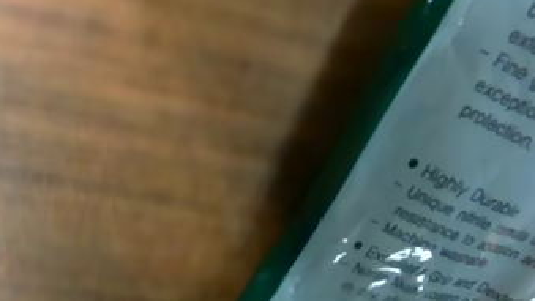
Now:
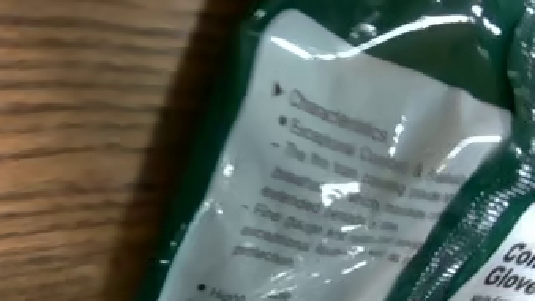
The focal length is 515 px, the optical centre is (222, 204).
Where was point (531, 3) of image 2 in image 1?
out of view
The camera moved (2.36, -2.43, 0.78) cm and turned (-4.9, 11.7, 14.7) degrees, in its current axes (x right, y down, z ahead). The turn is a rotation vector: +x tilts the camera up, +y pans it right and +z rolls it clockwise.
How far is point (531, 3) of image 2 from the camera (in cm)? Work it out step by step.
In image 1: out of view, so can't triangulate
Depth ≈ 9.6 cm
